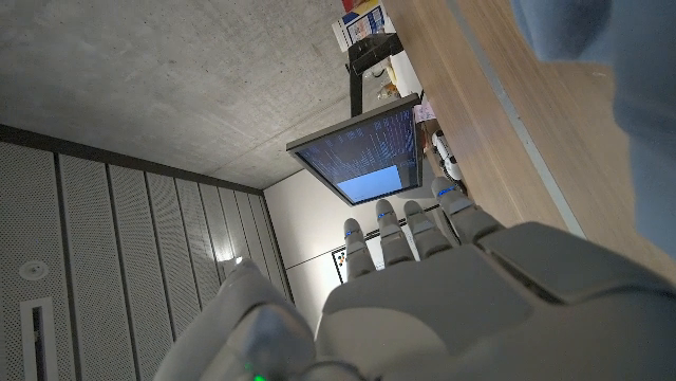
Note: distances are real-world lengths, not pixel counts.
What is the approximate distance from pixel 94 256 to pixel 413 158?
147.9cm

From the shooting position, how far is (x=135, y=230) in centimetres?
130.7

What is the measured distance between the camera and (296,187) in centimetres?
252.0

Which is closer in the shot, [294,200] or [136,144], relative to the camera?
[136,144]

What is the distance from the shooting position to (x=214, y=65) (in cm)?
109.1

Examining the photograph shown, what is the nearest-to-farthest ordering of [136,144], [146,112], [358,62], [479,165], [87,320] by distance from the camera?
[479,165] → [358,62] → [87,320] → [146,112] → [136,144]

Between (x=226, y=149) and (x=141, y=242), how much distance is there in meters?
0.745

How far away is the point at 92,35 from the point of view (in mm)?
828

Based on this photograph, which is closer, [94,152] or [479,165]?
[479,165]

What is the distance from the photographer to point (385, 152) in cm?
75.8

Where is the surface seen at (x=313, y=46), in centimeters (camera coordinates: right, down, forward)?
(-13.2, -73.0, 119.2)

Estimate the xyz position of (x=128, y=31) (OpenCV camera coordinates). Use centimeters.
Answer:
(-77.0, -57.3, 85.5)

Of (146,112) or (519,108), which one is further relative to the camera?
(146,112)

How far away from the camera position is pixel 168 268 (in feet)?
4.581

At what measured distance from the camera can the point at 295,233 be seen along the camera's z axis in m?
2.463

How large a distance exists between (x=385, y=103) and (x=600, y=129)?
1.719m

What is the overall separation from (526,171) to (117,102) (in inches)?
60.40

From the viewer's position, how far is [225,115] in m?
1.403

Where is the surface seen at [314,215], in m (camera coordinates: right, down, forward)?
(-0.259, 0.125, 2.430)

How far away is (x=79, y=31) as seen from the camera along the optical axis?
0.804 metres

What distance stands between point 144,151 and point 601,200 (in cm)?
190.1

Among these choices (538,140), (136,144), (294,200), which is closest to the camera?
(538,140)

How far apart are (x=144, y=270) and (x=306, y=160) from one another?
1.202 metres
